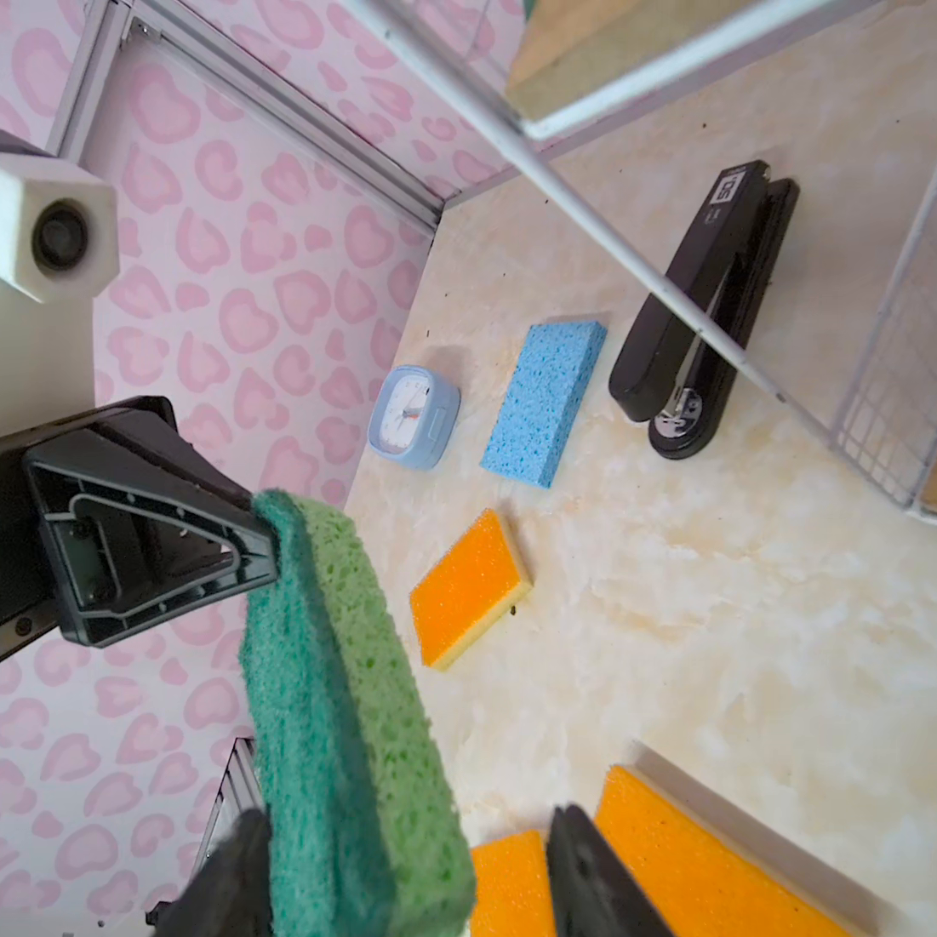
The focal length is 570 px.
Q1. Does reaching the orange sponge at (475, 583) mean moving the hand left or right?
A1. Right.

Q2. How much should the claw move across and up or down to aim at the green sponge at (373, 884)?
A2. 0.4 cm to the left and 0.2 cm down.

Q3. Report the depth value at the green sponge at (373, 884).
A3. Roughly 9.1 cm.

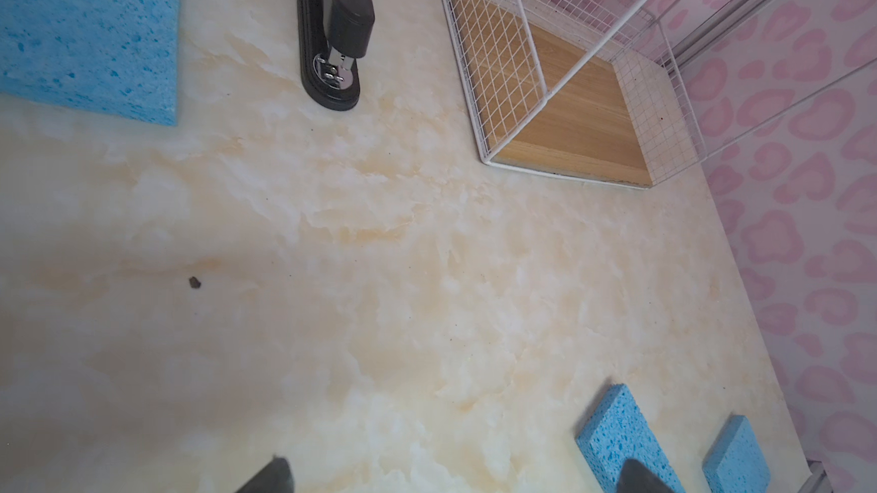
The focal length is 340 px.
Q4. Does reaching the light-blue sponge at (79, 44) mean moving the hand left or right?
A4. Left.

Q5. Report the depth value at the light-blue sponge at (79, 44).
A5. Roughly 17.1 cm.

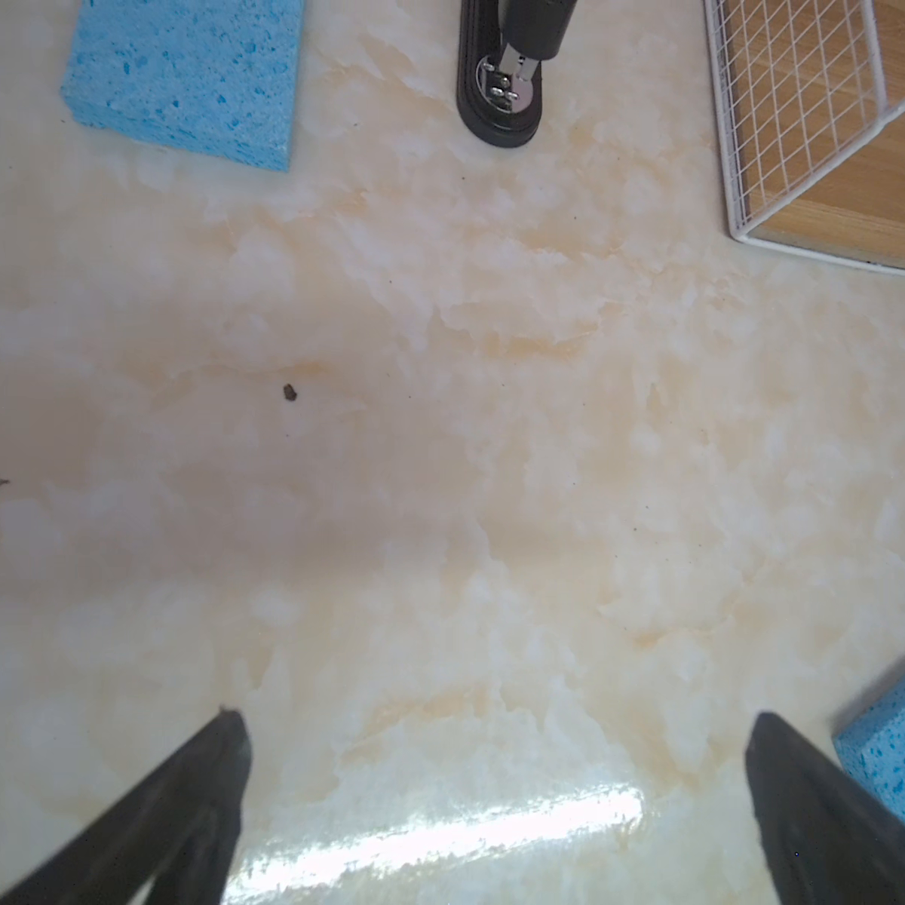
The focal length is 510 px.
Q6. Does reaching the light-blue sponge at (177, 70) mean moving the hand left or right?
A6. Left.

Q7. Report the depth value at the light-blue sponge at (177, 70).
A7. Roughly 19.2 cm.

